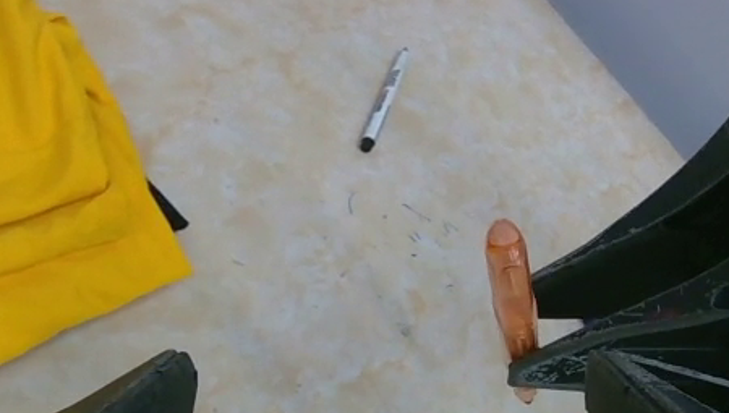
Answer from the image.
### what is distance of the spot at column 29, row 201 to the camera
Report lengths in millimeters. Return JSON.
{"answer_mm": 356}

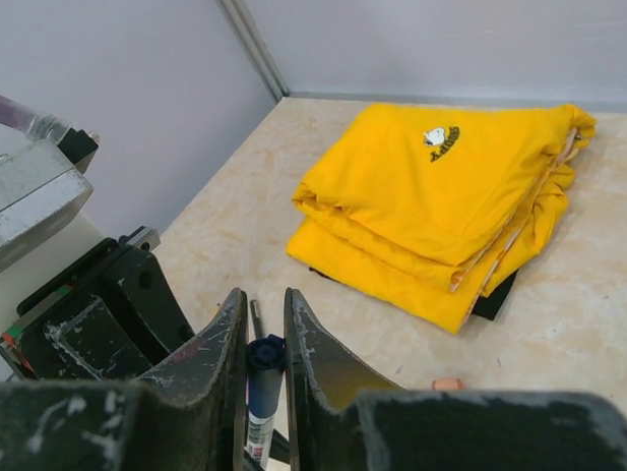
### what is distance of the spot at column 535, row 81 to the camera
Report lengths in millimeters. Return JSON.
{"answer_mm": 608}

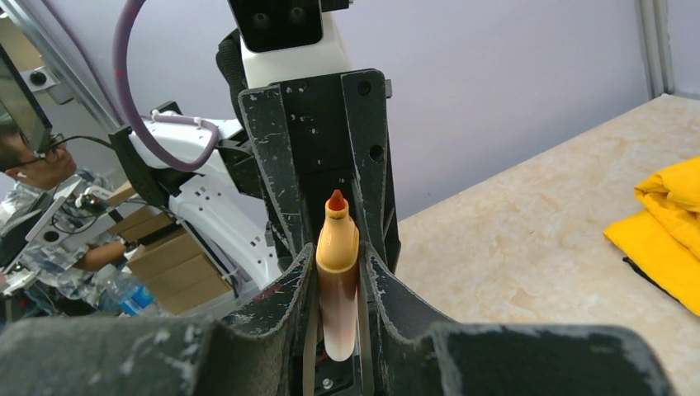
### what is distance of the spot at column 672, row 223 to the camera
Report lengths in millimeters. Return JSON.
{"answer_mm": 403}

